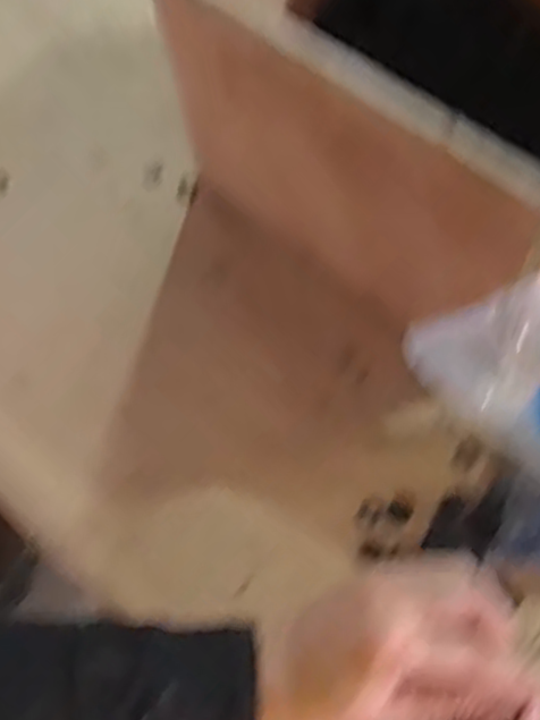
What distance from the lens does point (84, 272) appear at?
745 mm

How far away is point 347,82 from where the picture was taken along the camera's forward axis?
52.0cm

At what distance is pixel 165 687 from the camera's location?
1.258 ft

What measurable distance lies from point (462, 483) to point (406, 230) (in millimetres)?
204

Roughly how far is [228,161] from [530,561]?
0.415m

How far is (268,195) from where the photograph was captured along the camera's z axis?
732 mm

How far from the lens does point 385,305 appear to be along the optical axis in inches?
27.13

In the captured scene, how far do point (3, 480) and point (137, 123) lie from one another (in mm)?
353

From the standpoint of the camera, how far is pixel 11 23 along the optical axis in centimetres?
86.5

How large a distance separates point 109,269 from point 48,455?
0.567ft

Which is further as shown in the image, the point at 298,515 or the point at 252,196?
the point at 252,196

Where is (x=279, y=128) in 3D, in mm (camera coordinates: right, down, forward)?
(8, -187, 708)

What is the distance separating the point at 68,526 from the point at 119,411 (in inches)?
3.99

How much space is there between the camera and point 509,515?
2.015 feet

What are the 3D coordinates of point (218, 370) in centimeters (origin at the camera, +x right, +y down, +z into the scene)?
(-4.3, 1.0, 70.4)

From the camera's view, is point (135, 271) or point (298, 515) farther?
point (135, 271)

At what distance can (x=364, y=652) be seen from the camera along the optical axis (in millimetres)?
365

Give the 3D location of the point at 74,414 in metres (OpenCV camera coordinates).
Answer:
(-0.159, 0.046, 0.689)

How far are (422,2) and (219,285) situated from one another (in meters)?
0.285

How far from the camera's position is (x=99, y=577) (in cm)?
64.7
